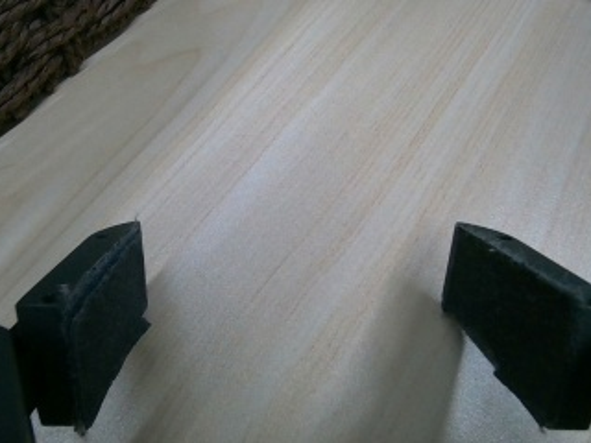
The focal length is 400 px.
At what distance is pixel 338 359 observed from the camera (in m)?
0.099

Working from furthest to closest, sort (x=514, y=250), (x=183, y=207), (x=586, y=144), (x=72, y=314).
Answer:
1. (x=586, y=144)
2. (x=183, y=207)
3. (x=514, y=250)
4. (x=72, y=314)

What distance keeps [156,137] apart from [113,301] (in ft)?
0.230

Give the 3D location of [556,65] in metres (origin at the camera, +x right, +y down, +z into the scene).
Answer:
(0.096, -0.058, 0.156)

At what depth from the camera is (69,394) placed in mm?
59

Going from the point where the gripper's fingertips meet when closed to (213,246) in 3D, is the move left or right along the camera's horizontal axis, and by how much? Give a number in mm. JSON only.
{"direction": "left", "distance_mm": 22}

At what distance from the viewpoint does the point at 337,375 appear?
0.097 metres

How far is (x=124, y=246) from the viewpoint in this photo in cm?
7.6

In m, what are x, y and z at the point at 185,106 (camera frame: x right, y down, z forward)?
(-0.037, -0.039, 0.133)

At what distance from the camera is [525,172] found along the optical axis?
0.131 metres

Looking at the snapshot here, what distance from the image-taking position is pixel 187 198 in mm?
116

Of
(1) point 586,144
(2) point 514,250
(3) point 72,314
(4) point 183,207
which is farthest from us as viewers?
(1) point 586,144

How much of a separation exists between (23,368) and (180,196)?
6.7 cm

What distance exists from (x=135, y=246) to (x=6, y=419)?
4.3cm

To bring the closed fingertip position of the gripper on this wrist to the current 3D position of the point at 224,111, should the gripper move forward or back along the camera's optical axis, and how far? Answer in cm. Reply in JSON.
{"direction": "forward", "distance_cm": 2.0}

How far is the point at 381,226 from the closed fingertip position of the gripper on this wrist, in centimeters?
2.6

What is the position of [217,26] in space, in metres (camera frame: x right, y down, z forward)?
(-0.031, -0.076, 0.154)

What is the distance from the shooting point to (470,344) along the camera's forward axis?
0.104 m

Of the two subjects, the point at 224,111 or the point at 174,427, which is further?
the point at 224,111

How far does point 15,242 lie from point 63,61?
6.4 cm

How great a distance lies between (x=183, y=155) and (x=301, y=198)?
1.56 inches

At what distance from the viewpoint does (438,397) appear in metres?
0.097

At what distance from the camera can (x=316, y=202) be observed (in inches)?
4.71

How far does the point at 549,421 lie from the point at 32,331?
0.273 ft

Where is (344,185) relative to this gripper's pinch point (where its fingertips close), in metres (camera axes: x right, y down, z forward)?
(0.015, -0.018, 0.009)

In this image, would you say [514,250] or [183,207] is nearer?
[514,250]

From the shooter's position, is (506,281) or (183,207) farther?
(183,207)
